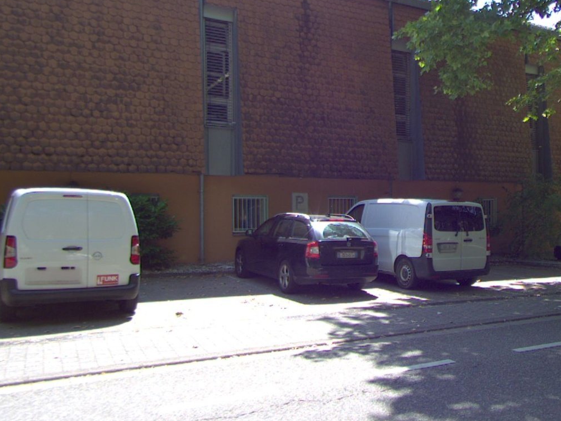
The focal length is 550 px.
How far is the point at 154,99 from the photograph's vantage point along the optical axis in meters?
13.2

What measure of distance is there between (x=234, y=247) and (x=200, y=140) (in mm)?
2902

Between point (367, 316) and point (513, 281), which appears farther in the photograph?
point (513, 281)

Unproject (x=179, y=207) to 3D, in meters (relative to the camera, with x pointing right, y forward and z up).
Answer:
(-2.44, 14.19, 0.07)

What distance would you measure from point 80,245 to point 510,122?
47.9 feet

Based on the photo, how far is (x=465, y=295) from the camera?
397 inches

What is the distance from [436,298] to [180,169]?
6.71 metres

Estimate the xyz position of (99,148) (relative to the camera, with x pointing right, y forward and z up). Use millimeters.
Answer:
(-3848, 12657, 1285)

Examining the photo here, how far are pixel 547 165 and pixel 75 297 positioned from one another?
1607 centimetres

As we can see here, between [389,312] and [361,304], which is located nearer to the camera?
[389,312]

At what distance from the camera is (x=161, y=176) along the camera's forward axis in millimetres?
13992

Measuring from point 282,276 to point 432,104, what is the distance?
8.55 metres

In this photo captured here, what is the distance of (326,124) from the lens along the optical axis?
14902 millimetres

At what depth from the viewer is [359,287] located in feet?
36.4

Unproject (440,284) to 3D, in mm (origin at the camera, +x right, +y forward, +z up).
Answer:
(3509, 11684, -1554)

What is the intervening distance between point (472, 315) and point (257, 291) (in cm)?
441

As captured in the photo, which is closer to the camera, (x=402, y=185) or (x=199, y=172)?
(x=199, y=172)

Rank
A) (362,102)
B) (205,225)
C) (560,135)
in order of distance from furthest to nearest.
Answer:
(560,135) > (362,102) > (205,225)

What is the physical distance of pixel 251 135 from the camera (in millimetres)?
14035

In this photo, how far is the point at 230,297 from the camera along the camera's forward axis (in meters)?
10.0

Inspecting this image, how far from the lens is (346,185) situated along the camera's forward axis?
16.0 m

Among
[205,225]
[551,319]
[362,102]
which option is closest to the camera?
[551,319]

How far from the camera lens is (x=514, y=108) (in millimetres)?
17834
